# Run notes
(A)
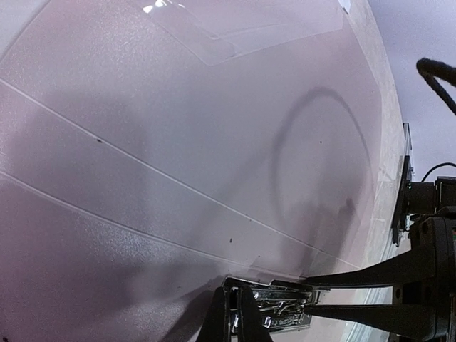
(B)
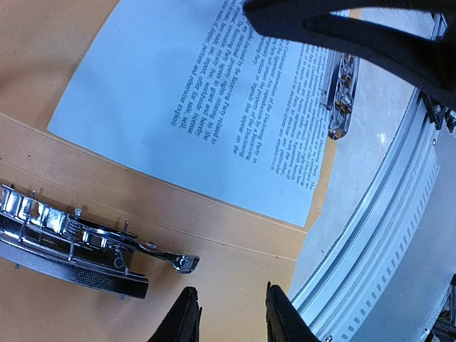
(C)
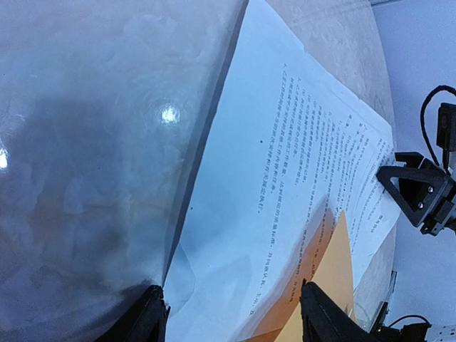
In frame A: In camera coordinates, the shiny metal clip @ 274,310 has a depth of 11.8 cm.
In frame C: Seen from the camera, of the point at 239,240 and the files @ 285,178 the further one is the files @ 285,178.
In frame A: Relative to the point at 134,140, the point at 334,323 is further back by 12.4 cm.
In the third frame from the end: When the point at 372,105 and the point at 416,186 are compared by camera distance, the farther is the point at 416,186.
